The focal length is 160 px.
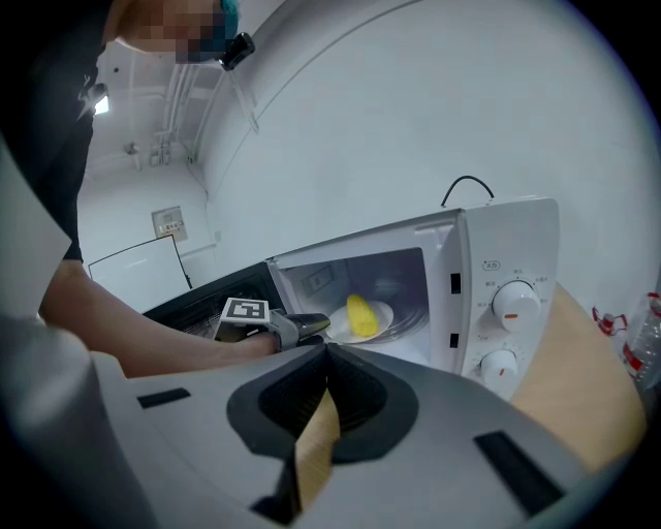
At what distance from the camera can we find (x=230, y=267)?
1.93 metres

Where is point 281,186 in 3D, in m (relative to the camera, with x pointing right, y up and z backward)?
(-0.313, 0.503, -0.920)

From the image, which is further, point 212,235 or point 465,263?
point 212,235

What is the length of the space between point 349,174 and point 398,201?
257mm

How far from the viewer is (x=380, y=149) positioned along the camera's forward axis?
1.767 ft

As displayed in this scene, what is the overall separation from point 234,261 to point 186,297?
1.84 m

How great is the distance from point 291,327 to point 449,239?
205mm

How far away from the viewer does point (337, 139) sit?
2.042ft

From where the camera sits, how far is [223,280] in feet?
0.80

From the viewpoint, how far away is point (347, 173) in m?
0.66

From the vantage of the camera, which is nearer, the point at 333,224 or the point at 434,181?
the point at 434,181

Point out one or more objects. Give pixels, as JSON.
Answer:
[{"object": "yellow corn cob", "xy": [359, 314]}, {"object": "white plate", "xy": [385, 319]}]

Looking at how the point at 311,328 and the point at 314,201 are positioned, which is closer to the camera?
the point at 311,328

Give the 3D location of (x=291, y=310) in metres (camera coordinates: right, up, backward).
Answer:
(-0.083, -0.100, -0.327)

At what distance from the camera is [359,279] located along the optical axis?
494 millimetres

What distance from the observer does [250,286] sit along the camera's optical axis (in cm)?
27.9

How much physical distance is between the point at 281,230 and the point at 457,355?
43.26 inches

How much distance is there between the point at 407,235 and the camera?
0.14 metres
